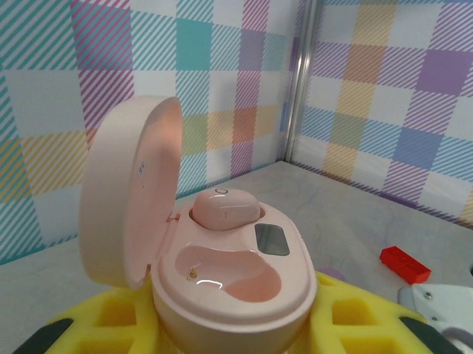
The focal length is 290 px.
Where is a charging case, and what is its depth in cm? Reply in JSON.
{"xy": [267, 280], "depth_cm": 6.6}
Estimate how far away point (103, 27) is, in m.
0.423
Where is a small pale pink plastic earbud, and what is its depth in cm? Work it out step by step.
Location: (220, 209)
Opposite edges: (192, 209), (260, 209)
Size in the image = 260 - 192 = 68 px
Physical size ≈ 2.1 cm
Depth = focal length × physical size / size in the image = 290 × 2.1 / 68 = 9.0 cm
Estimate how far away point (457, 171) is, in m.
0.657
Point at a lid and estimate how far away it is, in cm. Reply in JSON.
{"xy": [128, 187], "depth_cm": 5.1}
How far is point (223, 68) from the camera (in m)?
0.625
